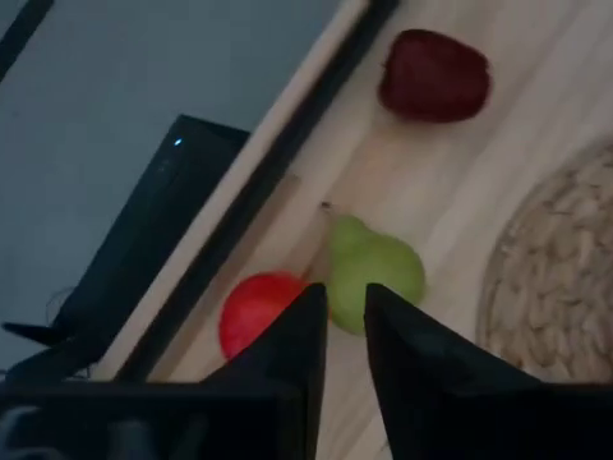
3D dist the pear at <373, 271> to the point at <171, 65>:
1147mm
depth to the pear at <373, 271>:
285mm
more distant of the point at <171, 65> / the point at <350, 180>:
the point at <171, 65>
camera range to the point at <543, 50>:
348mm
